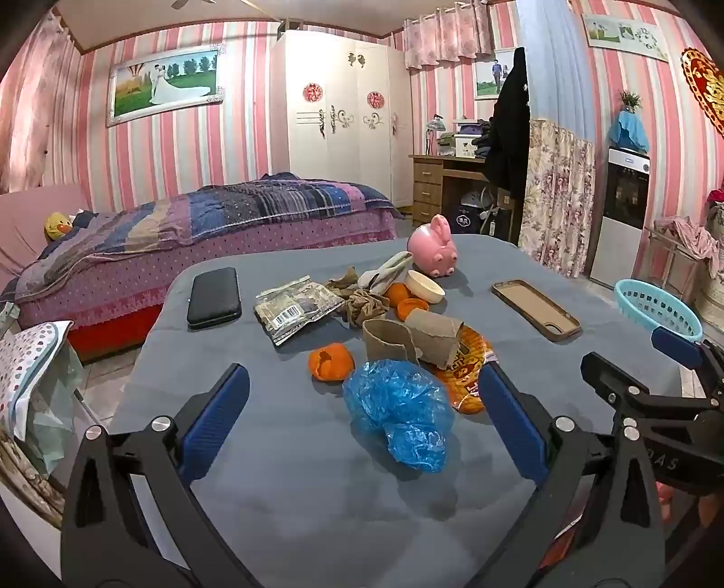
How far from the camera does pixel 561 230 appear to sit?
1.22 metres

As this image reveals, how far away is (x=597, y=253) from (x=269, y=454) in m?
2.26

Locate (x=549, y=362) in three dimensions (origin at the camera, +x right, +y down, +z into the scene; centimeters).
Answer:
(21.0, 8.3, 25.4)

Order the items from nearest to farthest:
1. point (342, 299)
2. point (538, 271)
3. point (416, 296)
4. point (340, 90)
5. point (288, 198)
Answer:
1. point (342, 299)
2. point (416, 296)
3. point (538, 271)
4. point (288, 198)
5. point (340, 90)

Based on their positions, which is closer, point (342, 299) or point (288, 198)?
point (342, 299)

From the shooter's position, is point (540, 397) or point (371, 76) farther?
point (371, 76)

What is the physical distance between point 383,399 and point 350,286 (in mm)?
222

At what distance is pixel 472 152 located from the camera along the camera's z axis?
2201 millimetres

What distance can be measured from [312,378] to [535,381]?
0.23 m

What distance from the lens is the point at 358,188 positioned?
4.595 ft

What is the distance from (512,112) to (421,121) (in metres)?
1.72

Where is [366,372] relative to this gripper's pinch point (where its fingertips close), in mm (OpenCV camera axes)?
(4, 28, 70)

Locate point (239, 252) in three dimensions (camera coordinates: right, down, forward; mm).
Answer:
(-519, -150, 1106)

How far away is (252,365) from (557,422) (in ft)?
0.90

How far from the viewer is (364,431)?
0.20 meters

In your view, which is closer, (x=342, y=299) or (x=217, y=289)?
(x=342, y=299)

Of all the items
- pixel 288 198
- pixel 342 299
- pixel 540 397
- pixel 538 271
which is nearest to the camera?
pixel 540 397

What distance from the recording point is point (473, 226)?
7.395 feet

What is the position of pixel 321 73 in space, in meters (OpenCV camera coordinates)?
(-0.404, -2.130, 2.166)

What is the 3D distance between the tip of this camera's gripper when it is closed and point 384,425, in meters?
0.08

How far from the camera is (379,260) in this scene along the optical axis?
0.50m

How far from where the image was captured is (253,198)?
1.17 meters

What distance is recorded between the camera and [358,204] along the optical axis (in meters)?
1.34

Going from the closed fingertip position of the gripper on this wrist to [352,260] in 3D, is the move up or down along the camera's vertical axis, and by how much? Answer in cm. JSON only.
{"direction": "up", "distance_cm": 8.5}

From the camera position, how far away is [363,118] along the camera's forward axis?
2.60m

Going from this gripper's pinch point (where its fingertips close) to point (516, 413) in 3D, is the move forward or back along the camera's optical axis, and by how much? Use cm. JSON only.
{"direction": "back", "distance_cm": 5.8}

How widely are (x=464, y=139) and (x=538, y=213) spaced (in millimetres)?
1581
